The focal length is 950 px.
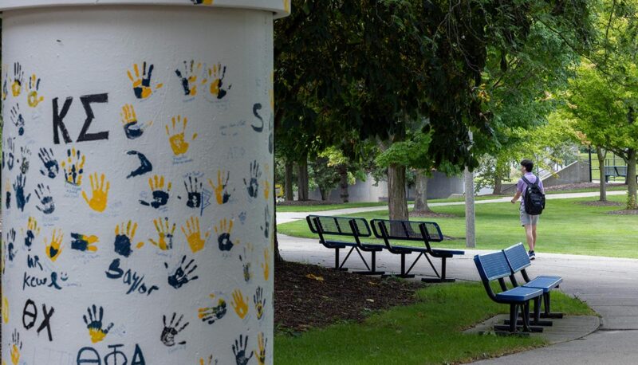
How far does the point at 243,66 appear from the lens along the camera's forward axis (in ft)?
8.65

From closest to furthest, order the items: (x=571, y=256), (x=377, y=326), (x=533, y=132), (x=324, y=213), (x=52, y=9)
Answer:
1. (x=52, y=9)
2. (x=377, y=326)
3. (x=571, y=256)
4. (x=533, y=132)
5. (x=324, y=213)

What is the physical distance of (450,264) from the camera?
17969mm

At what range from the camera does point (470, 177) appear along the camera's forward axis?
22.3 metres

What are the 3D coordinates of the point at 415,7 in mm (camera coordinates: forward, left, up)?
(12594, -1271, 2315)

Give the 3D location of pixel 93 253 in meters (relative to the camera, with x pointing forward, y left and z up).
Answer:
(2.54, 0.60, -0.19)

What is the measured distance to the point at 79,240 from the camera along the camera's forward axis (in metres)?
2.54

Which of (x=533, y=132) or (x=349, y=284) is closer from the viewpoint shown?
(x=349, y=284)

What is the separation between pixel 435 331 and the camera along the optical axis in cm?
1020

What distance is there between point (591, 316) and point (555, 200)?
40.3 m

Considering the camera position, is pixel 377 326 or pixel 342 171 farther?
pixel 342 171

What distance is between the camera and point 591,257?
1966cm

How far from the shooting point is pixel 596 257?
20.0m

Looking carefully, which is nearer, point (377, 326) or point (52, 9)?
point (52, 9)

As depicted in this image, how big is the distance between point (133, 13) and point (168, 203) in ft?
1.66

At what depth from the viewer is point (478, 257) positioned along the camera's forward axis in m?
9.88

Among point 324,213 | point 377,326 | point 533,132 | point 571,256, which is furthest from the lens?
point 324,213

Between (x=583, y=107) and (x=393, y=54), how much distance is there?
29859mm

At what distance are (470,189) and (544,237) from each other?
7957mm

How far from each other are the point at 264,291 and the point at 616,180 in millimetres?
70001

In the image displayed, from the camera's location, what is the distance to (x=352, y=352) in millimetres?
8758

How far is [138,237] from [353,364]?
5.69m

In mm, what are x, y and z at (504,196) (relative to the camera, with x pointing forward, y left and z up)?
(57250, -11148, -839)
